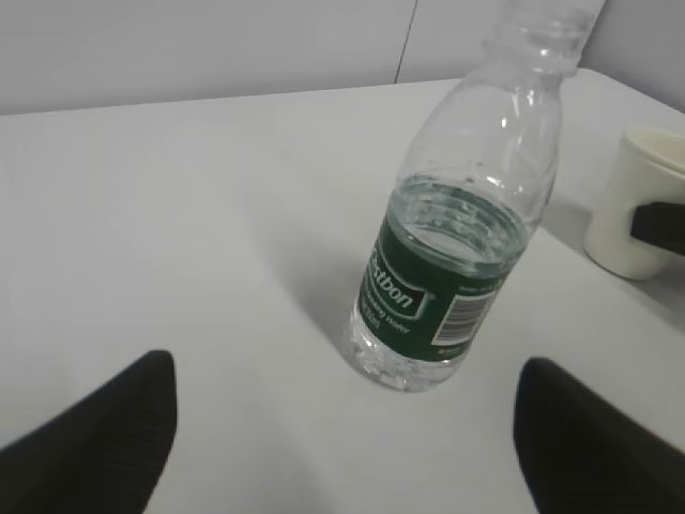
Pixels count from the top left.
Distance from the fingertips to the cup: 28.7cm.
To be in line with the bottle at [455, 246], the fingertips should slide 4.0cm right.
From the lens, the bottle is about 20.1cm away.
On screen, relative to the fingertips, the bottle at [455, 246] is higher.
